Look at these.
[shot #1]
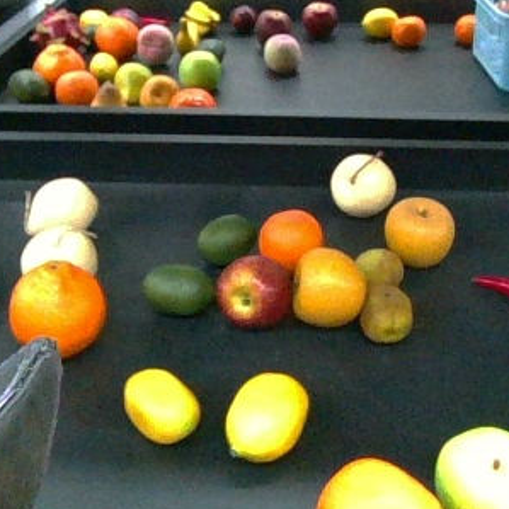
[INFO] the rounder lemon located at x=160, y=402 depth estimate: 60 cm
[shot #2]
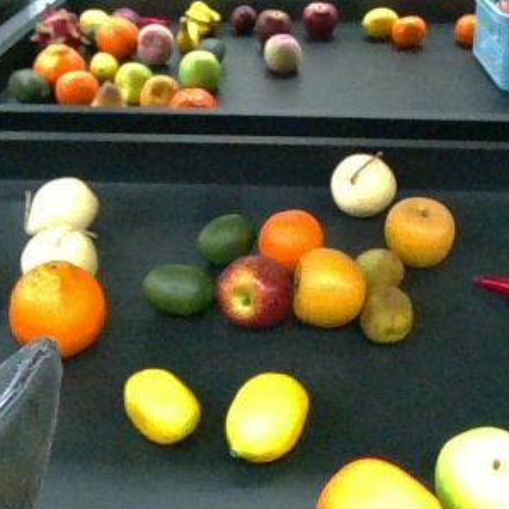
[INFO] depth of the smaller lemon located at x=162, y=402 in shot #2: 60 cm
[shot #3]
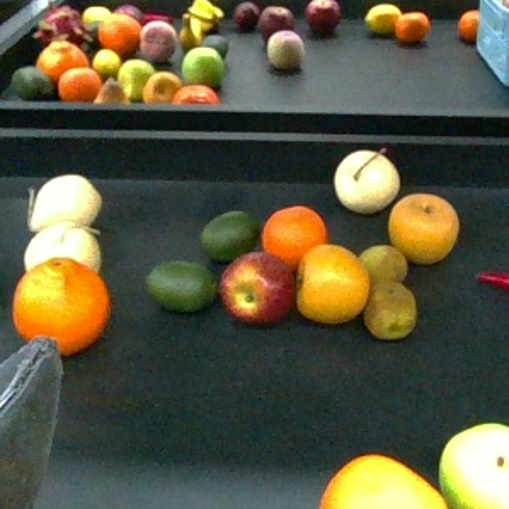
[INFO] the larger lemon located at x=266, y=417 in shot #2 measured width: 7 cm
